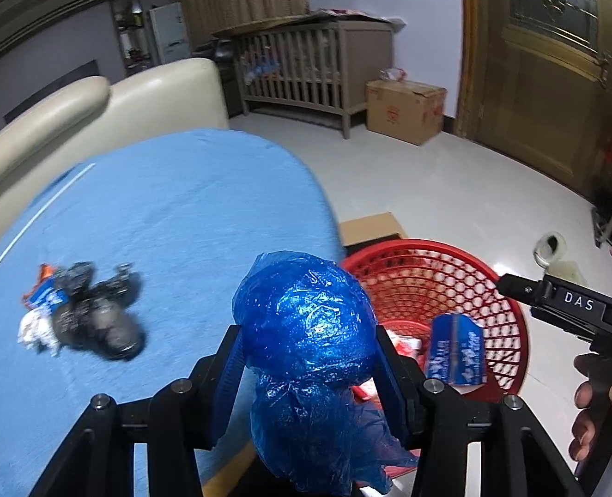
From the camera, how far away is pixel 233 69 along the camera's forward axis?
2.249 metres

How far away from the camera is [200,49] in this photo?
121.38 inches

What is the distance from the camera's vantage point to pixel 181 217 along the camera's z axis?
339 mm

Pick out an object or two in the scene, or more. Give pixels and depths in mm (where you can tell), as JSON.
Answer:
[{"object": "crumpled blue plastic bag", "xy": [305, 335], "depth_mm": 96}, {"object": "wooden crib", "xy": [305, 63], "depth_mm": 1705}, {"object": "cream sofa", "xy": [74, 113]}, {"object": "cardboard box", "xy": [404, 111], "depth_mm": 1662}, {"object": "blue tablecloth", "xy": [166, 220], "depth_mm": 341}, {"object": "red mesh basket", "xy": [466, 266]}]

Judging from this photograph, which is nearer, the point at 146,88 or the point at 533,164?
the point at 146,88

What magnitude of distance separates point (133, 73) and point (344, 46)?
382.6 cm

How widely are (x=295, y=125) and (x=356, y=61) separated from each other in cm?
78.5

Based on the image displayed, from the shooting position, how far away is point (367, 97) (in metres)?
1.772

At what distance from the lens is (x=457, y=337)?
28.0 cm

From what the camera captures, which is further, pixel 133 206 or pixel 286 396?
pixel 133 206

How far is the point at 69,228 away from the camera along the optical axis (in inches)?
14.80

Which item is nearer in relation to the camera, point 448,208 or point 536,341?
point 536,341

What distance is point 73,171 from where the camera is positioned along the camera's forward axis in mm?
575

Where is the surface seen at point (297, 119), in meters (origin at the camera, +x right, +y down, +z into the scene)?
(-0.069, -1.105, 2.252)

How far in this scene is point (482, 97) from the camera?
155.9cm

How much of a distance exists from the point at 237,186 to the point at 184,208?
0.258 ft

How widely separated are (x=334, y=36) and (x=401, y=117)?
70.8cm

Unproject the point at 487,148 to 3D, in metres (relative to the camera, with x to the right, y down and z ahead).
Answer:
(1.373, -0.767, 1.738)
